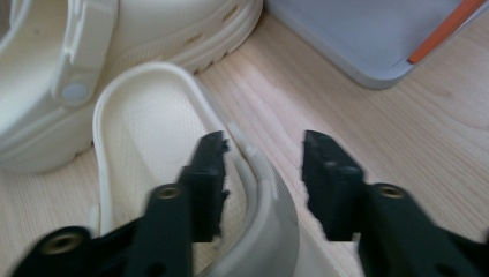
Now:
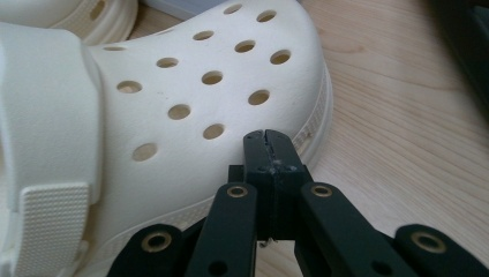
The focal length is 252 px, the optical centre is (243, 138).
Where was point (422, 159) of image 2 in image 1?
out of view
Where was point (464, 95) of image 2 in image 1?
out of view
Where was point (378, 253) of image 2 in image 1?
on the gripper
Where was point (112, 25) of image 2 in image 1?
[236, 29]
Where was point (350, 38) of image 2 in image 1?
[480, 113]
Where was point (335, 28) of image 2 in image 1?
[465, 95]
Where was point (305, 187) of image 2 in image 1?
on the gripper
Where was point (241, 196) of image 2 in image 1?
on the gripper
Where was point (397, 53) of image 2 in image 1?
out of view
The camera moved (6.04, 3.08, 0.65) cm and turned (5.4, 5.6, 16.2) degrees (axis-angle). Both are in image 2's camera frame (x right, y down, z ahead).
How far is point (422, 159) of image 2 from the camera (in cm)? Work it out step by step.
Match in image 1: out of view, so can't triangulate
Depth by eye: about 14.5 cm
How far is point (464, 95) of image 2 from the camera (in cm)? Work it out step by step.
Match in image 1: out of view, so can't triangulate
Depth by eye: about 15.7 cm
